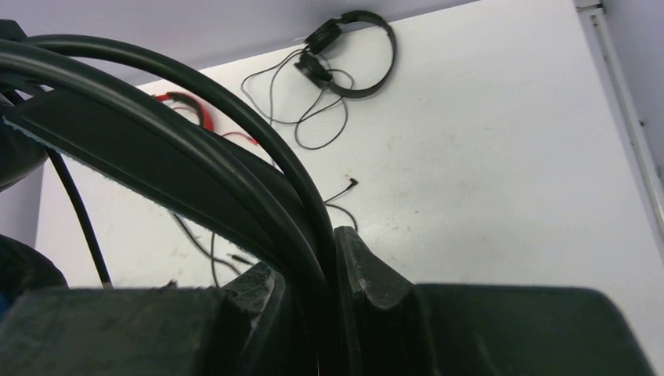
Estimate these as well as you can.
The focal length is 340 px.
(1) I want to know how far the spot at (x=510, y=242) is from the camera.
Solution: About 50.5 cm
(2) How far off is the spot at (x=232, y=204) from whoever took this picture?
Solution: About 8.3 cm
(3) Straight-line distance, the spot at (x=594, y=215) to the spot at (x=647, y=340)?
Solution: About 16.8 cm
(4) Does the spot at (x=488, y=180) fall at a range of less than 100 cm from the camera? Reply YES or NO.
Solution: YES
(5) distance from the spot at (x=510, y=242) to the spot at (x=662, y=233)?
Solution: About 19.7 cm
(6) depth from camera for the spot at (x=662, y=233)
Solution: About 46.7 cm
